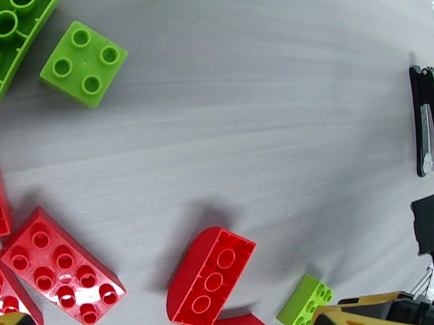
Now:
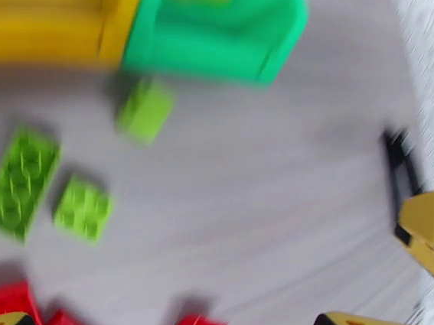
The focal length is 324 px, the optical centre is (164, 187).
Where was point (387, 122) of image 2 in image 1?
[412, 61]
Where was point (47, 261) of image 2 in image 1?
[26, 135]
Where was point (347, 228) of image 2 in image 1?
[377, 158]
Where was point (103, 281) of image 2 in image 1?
[99, 168]
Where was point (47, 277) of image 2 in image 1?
[24, 158]
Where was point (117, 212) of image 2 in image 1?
[125, 77]
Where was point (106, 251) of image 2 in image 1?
[107, 127]
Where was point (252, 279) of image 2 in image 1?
[282, 193]
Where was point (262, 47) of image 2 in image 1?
out of view
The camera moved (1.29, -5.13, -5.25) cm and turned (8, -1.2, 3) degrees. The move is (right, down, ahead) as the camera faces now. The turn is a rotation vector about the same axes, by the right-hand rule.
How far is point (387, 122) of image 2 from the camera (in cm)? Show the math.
Match in image 1: (412, 61)
Lens distortion: too large to triangulate
Depth ≈ 37.2 cm
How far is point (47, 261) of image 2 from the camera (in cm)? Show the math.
Match in image 1: (26, 135)
Lens distortion: too large to triangulate
Depth ≈ 20.4 cm
